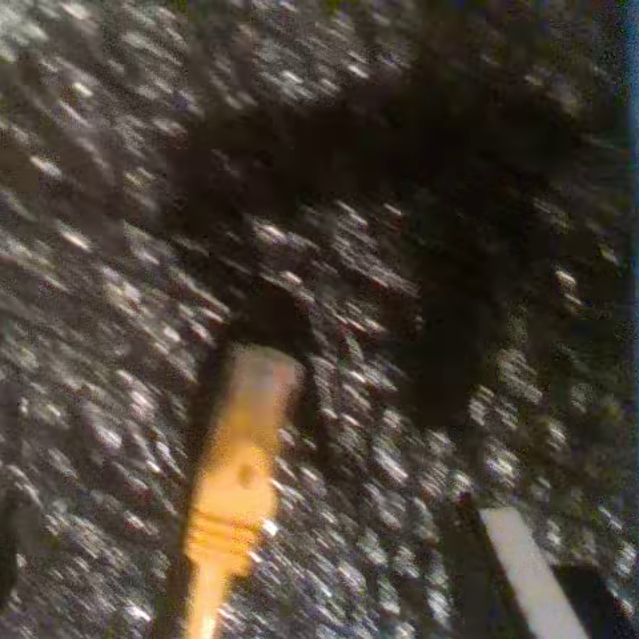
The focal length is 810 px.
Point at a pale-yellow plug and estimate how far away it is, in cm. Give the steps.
Pixel: (234, 498)
Edges: (196, 486), (275, 503)
Span in pixels = √((275 − 196)² + (503 − 486)²) = 81 px
True span ≈ 1.4 cm
Distance from the camera = focal length × true span ÷ span in pixels = 810 × 1.4 ÷ 81 = 14.0 cm
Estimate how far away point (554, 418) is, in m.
0.155
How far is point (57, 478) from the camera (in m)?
0.155
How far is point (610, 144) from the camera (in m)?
0.133
